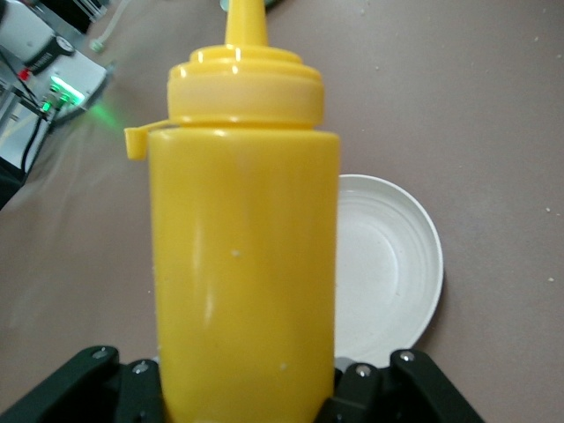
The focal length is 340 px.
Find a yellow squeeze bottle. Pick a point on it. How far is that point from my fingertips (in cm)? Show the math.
Where the fingertips would meet: at (261, 337), depth ≈ 16.4 cm
Yellow squeeze bottle: at (245, 174), depth ≈ 7.1 cm
Forward = object depth - fingertip depth = 7.1 - 16.4 = -9.3 cm
Right of the fingertips ≈ 0.3 cm
Down from the fingertips ≈ -6.8 cm
Total distance = √(forward² + right² + down²) = √((-9.3)² + 0.3² + (-6.8)²) = 11.5 cm
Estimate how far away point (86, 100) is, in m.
0.916
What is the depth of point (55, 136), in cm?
92.8
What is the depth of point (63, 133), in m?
0.908
